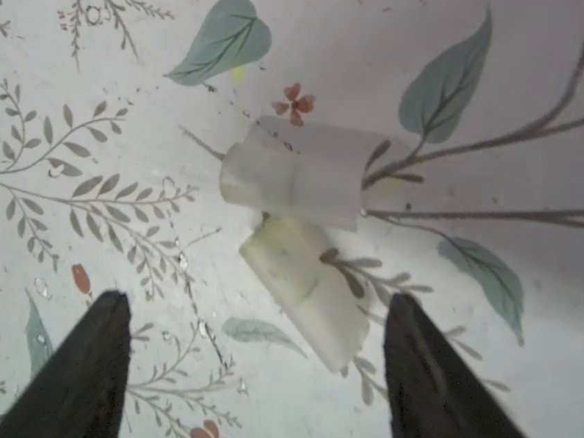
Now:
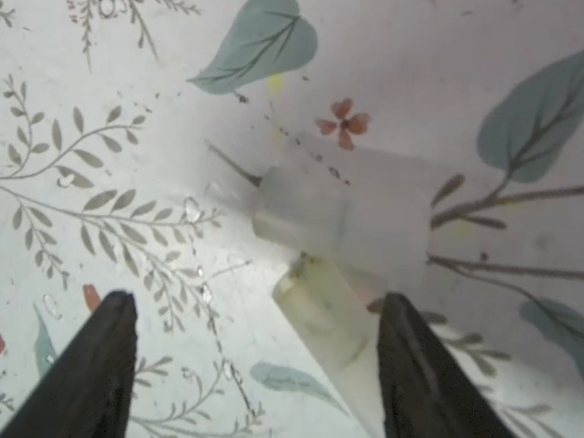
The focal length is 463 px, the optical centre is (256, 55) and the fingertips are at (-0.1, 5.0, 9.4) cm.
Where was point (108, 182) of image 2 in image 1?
[95, 169]
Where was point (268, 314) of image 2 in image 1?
[237, 273]
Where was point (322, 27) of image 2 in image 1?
[275, 26]
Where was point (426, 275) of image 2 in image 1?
[364, 226]
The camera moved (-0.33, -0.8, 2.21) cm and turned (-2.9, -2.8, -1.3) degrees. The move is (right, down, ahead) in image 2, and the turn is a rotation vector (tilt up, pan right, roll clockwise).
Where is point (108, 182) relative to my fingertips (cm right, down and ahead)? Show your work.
Same point in image 1: (95, 169)
Lens distortion: small
With the camera's turn undone = (95, 169) rotated by (2.9, 2.8, 1.3) degrees = (119, 140)
Disparity in y = 140 - 182 = -42 px
Pixels from centre = 140 - 55 = 85 px
Depth = (focal length * move down - pixels from centre * move ahead) / disparity = (463 * (-0.8) - 85 * 2.21) / (-42) = (-370.4 - 187.85) / (-42) = -558.25 / (-42) = 13.3 cm
Right of the camera ≈ -4.3 cm
Down from the camera ≈ 3.4 cm
From the fingertips = (right, down, depth) - fingertips = (-4.3, 3.4, 13.3) - (-0.1, 5.0, 9.4) = (-4.2, -1.6, 3.9) cm
Between the fingers? no
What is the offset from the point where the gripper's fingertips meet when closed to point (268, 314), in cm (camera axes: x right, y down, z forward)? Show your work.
Same point in image 1: (237, 273)
Lens distortion: small
With the camera's turn undone = (237, 273) rotated by (2.9, 2.8, 1.3) degrees = (255, 245)
Disparity in y = 245 - 314 = -69 px
Pixels from centre = 245 - 55 = 190 px
Depth = (focal length * move down - pixels from centre * move ahead) / disparity = (463 * (-0.8) - 190 * 2.21) / (-69) = (-370.4 - 419.9) / (-69) = -790.3 / (-69) = 11.5 cm
Right of the camera ≈ 0.3 cm
Down from the camera ≈ 6.1 cm
From the fingertips = (right, down, depth) - fingertips = (0.3, 6.1, 11.5) - (-0.1, 5.0, 9.4) = (0.4, 1.1, 2.1) cm
Between the fingers? maybe
